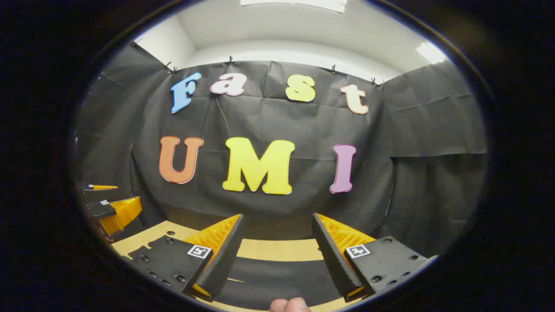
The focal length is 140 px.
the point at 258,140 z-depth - 0.804 metres.
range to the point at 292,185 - 0.794 metres.
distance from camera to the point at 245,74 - 0.843 metres.
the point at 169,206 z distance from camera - 0.654 metres.
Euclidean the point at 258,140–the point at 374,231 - 1.182 metres.
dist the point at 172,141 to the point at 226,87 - 0.535 metres.
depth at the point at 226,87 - 0.789 metres.
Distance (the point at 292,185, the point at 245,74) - 0.953 metres.
